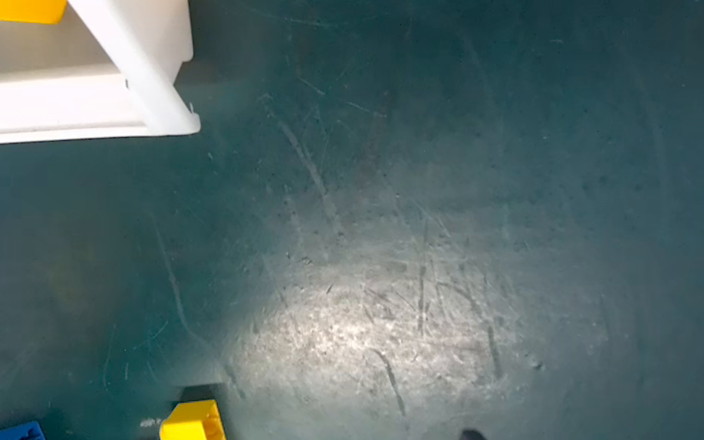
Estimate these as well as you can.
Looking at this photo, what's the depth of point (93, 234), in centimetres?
Approx. 22.3 centimeters
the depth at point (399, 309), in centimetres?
Approx. 21.4 centimeters
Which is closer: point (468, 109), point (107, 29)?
Point (107, 29)
